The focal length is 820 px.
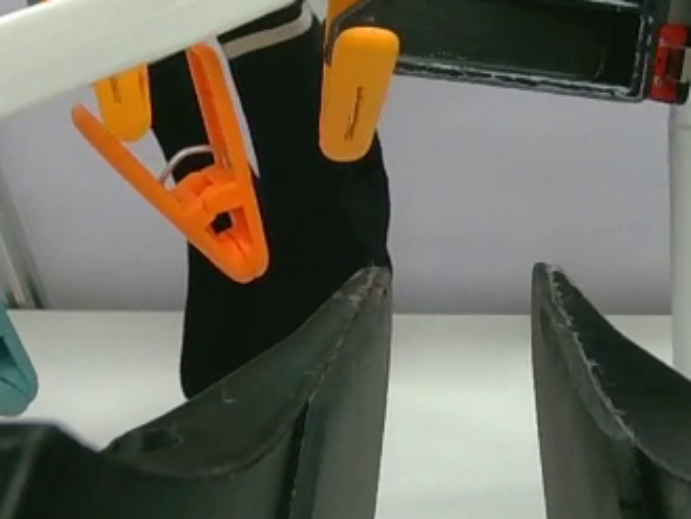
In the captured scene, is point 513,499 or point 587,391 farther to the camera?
point 513,499

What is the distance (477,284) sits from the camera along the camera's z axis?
70.8 cm

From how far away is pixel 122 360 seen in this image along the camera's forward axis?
2.360 ft

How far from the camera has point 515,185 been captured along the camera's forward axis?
65.1 cm

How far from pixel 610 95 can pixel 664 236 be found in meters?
0.48

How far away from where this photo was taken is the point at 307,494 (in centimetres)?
7.4

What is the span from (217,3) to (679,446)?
0.416 ft

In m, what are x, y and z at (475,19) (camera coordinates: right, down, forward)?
(0.033, -0.061, 0.204)

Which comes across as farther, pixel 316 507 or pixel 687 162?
pixel 687 162

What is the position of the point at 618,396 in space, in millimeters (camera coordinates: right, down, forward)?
(29, 14, 85)

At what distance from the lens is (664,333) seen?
2.064ft

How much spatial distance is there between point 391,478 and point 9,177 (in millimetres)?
450

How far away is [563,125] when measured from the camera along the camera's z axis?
2.009 ft

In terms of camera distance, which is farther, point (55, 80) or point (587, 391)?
point (55, 80)

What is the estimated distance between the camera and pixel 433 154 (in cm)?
65.3

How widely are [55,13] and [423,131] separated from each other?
0.51 meters

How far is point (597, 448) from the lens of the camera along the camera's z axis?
0.07 metres
